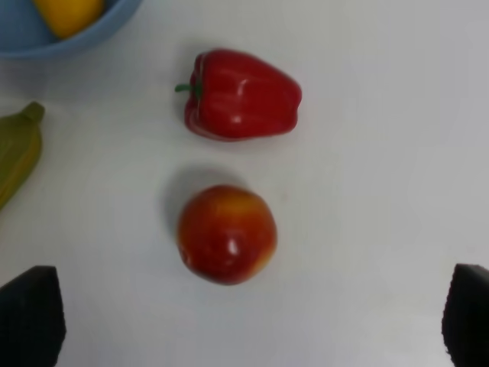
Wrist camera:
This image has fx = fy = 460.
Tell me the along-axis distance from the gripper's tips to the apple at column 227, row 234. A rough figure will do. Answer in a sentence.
Ignoring sideways offset, the apple at column 227, row 234 is ahead of the fingertips along the tool axis by 18 centimeters.
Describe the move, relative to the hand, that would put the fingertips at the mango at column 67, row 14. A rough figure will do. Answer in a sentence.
Relative to the jaws and in their own frame, the mango at column 67, row 14 is 13 centimeters left, 6 centimeters up and 27 centimeters forward.
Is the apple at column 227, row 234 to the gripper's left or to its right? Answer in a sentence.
To center on the apple at column 227, row 234, the arm must translate left.
